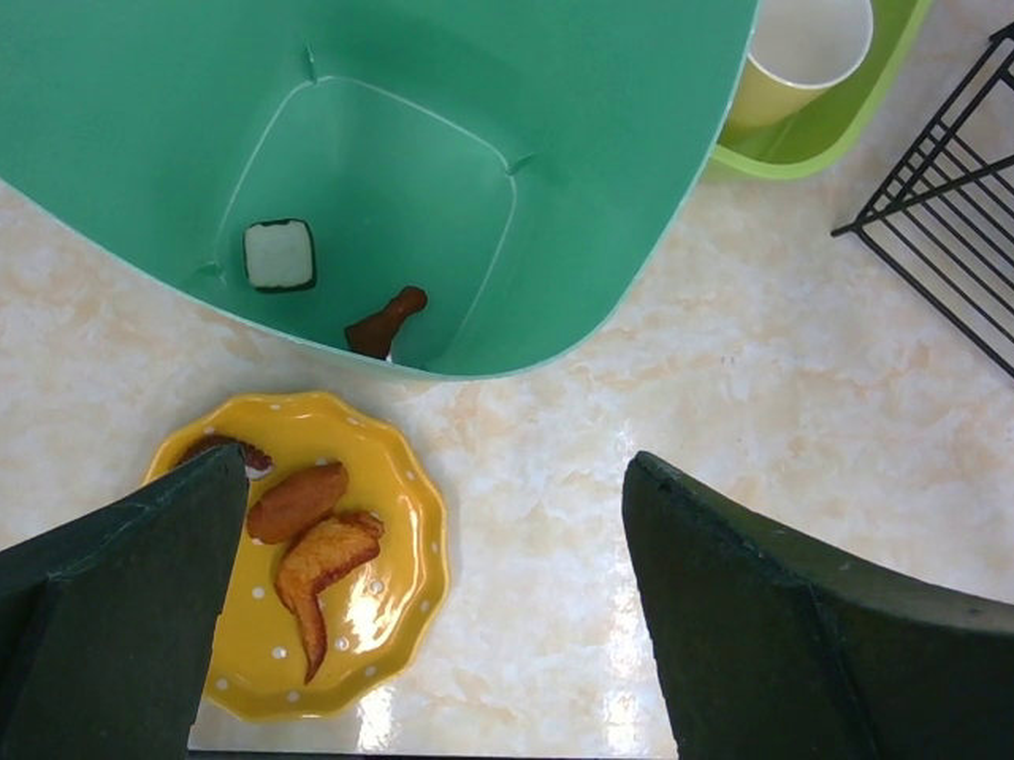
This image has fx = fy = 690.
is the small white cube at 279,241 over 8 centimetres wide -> No
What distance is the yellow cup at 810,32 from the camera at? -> 37.2 centimetres.
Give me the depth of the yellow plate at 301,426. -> I'd say 42.1 centimetres.
